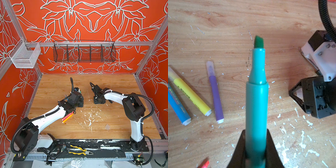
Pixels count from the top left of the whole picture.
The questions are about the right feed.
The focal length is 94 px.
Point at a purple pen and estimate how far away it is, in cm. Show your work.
Pixel: (215, 93)
Opposite edges: (208, 60), (220, 123)
Size in the image = sqrt((220 - 208)^2 + (123 - 60)^2) = 64 px
Physical size ≈ 13.8 cm
Distance = focal length * physical size / size in the image = 94 * 13.8 / 64 = 20.3 cm
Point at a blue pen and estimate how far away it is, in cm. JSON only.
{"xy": [171, 96], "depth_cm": 18.7}
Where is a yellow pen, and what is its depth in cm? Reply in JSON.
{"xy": [189, 93], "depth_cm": 19.5}
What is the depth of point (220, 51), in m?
0.25
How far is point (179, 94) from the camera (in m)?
0.20
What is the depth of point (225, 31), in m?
0.28
